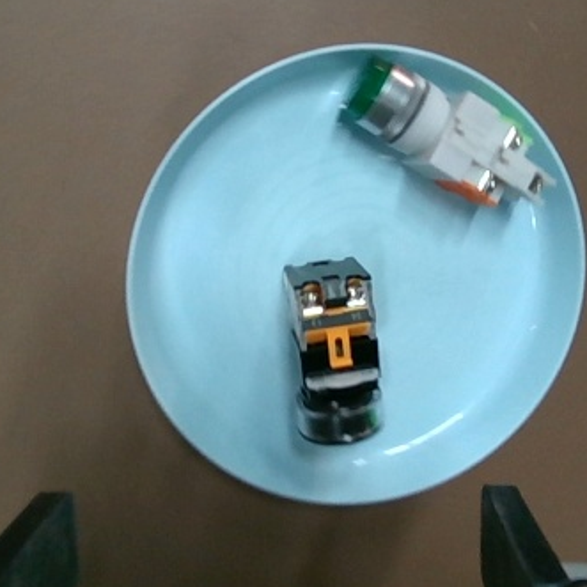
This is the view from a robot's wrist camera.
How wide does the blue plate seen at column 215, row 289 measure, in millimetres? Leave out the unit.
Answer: 184
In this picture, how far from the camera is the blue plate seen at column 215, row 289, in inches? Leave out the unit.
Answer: 10.8
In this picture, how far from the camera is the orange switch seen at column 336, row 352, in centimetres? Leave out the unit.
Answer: 25.3
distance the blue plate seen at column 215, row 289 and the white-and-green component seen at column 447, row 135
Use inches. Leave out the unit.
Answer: 4.3
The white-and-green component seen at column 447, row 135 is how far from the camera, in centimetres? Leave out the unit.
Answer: 24.7
